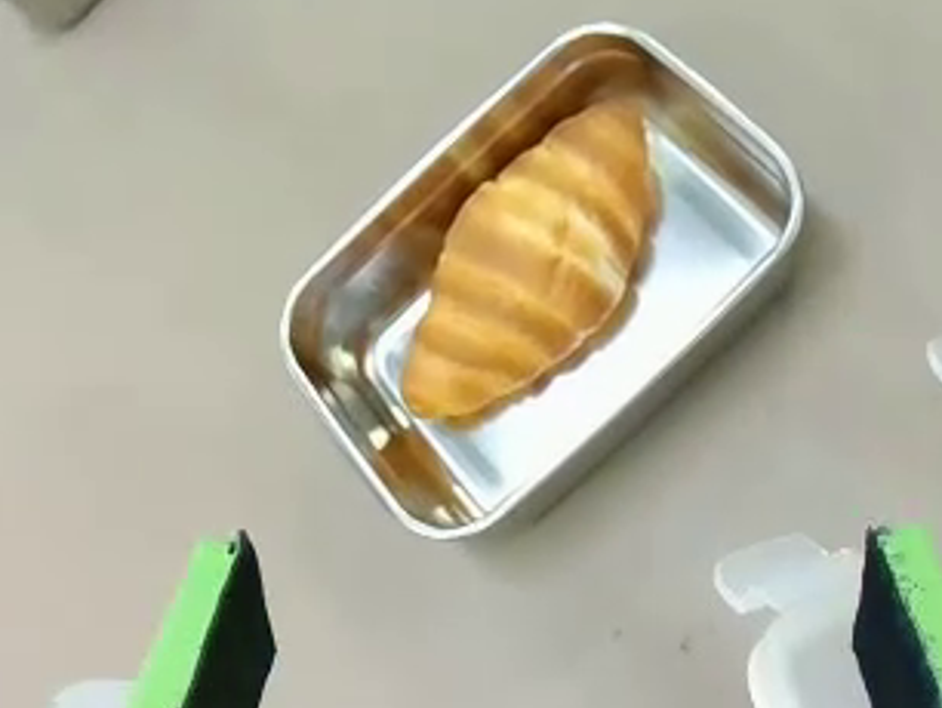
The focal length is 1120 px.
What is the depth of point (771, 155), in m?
0.39
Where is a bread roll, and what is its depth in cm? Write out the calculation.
Position in the image: (540, 247)
Endpoints: (401, 383), (648, 161)
Span in the image = √((648 − 401)² + (383 − 161)²) = 332 px
Actual span ≈ 12.9 cm
Depth = focal length × actual span / span in the image = 1120 × 12.9 / 332 = 43.5 cm
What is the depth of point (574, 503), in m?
0.41
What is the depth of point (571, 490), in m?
0.41
